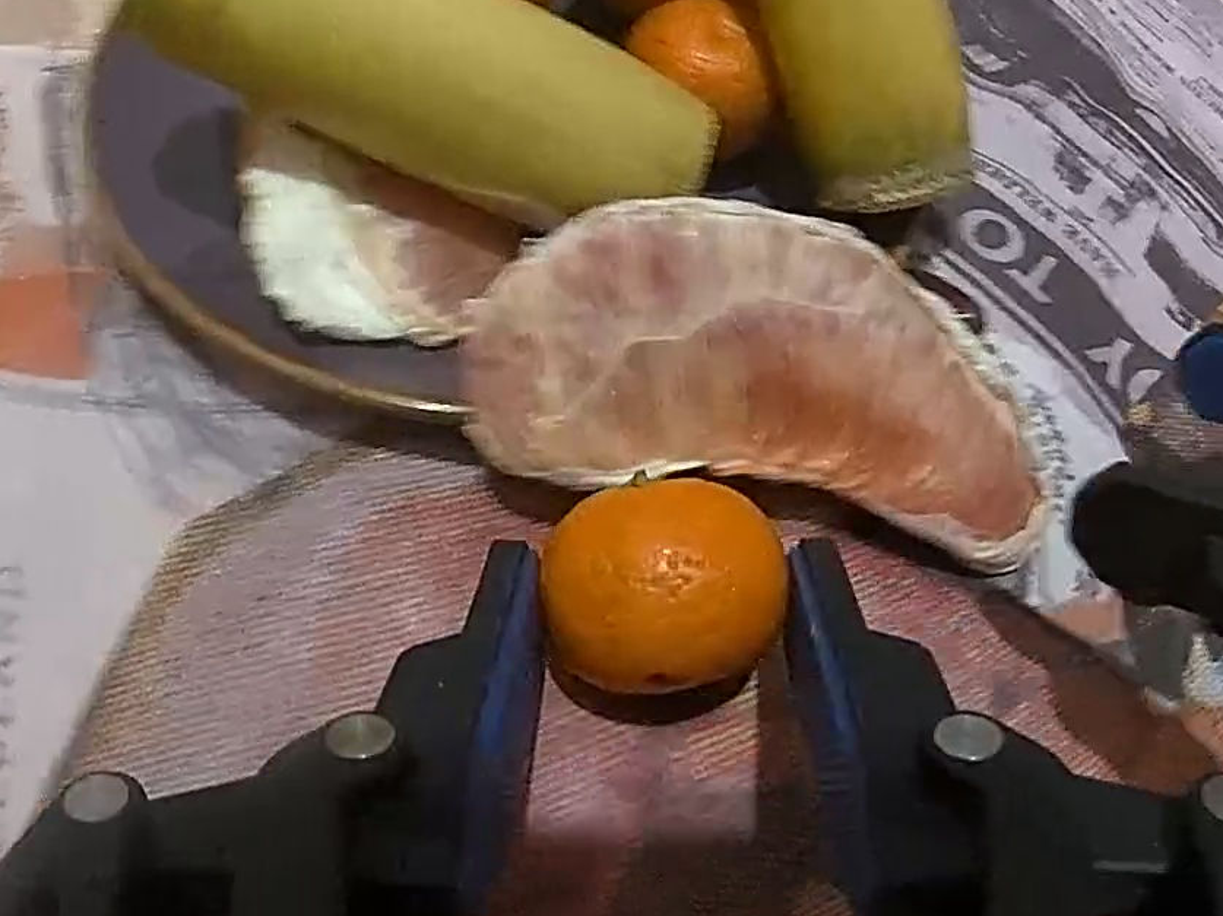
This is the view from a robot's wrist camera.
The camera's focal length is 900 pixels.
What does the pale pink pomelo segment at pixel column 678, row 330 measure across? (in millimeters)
40 mm

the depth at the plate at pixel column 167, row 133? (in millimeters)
158 mm

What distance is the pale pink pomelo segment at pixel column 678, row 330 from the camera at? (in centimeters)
13.0 cm

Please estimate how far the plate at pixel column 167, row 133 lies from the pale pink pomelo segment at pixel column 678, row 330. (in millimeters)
114 mm

